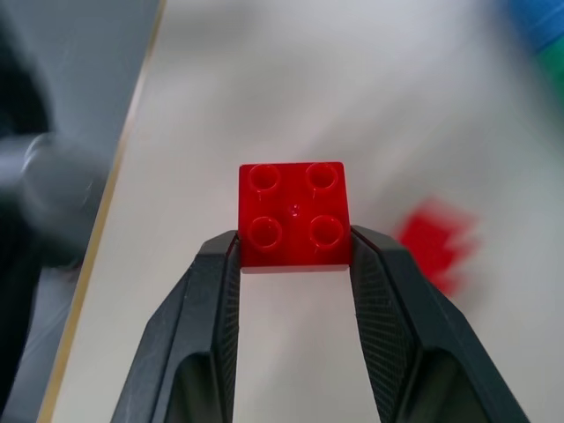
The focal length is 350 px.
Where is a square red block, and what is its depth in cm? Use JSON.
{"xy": [294, 214], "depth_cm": 9.5}
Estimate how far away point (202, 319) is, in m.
0.062
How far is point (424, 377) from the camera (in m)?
0.059
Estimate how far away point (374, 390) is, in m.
0.076
